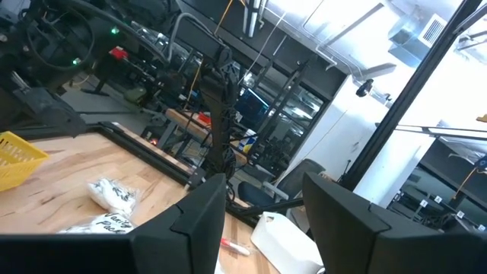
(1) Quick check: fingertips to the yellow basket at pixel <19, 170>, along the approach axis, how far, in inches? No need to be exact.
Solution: 8
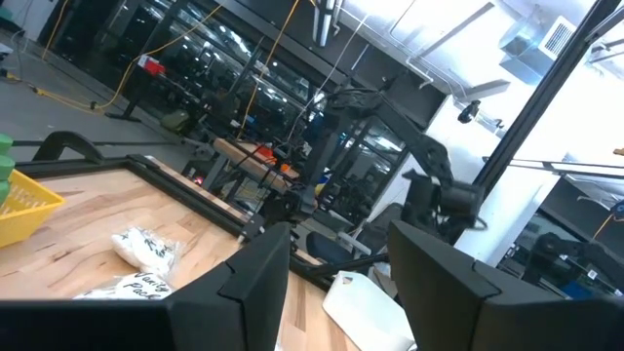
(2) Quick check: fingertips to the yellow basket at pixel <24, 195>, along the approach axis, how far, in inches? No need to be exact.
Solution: 9
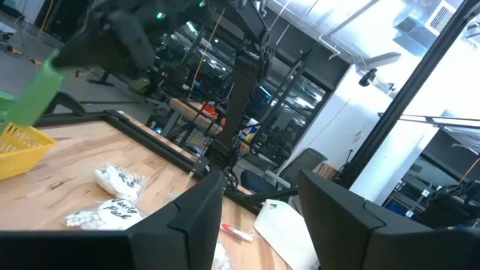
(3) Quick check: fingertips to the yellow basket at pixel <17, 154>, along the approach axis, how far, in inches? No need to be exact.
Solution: 7
